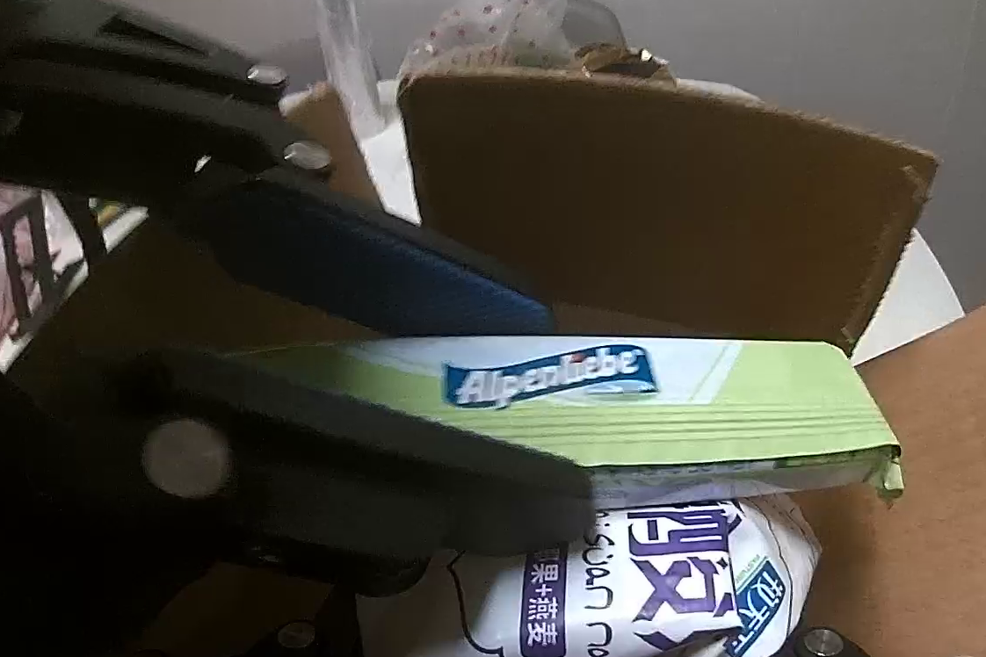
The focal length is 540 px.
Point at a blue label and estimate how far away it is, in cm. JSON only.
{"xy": [609, 366], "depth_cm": 7.9}
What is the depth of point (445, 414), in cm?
6.9
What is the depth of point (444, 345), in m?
0.078
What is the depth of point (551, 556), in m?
0.072
